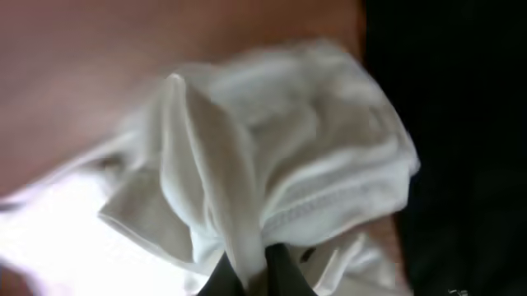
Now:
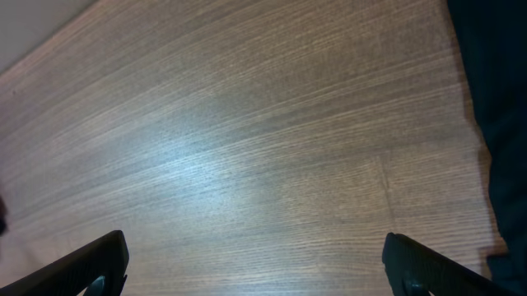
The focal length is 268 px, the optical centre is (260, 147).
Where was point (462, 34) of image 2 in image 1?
out of view
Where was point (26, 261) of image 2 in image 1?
out of view
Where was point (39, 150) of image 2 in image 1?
out of view
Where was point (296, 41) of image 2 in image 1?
out of view
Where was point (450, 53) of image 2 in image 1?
out of view
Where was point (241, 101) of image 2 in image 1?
out of view
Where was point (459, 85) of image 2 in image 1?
out of view
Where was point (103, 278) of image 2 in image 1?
on the gripper
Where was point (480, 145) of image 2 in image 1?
[356, 12]
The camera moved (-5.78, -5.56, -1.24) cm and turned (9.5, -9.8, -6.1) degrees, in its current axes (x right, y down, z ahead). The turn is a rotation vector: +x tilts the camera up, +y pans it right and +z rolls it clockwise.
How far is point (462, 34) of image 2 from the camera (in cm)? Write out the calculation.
In image 1: out of view, so can't triangulate
Depth ≈ 20.2 cm
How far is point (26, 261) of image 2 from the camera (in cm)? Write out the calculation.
In image 1: out of view, so can't triangulate
Depth ≈ 43.9 cm
